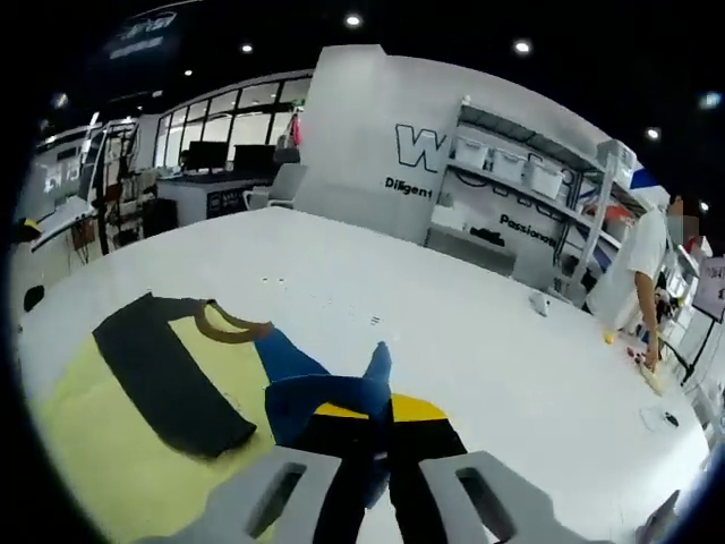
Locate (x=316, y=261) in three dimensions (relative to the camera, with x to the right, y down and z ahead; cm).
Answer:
(-14.9, -5.8, 57.6)

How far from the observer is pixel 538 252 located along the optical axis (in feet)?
5.43

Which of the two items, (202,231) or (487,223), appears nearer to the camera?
(202,231)

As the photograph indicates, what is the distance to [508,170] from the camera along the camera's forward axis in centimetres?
160.5

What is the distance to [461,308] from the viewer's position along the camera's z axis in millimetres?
530

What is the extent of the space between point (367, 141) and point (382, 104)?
48.0cm

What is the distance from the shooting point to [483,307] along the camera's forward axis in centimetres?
56.1

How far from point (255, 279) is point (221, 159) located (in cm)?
293.8

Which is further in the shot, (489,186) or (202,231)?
(489,186)

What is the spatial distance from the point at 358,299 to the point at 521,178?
6.439ft

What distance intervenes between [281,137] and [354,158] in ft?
2.84

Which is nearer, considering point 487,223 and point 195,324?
point 195,324

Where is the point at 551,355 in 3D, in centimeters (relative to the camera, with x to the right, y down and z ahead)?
(39.6, 16.1, 42.2)

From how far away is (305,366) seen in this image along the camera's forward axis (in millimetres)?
277

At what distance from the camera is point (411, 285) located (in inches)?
22.83

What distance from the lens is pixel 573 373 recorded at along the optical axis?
369 millimetres

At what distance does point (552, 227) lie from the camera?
6.960 feet
